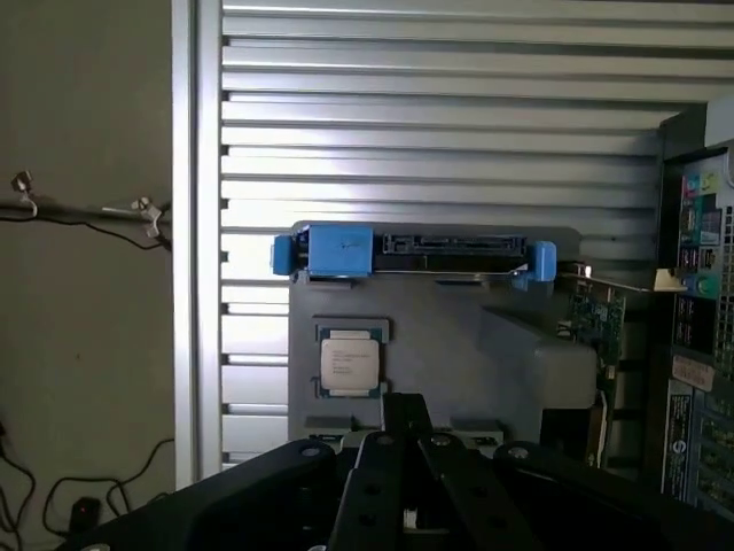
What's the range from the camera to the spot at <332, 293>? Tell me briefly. About 33.5 cm.
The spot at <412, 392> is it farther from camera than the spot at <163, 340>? no
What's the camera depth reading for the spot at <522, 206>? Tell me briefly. Maybe 34.1 cm.
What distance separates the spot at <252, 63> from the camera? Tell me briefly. Looks like 33.1 cm.
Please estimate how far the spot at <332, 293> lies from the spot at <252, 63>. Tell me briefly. Looks like 17.9 cm.
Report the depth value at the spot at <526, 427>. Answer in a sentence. I'd say 33.7 cm.
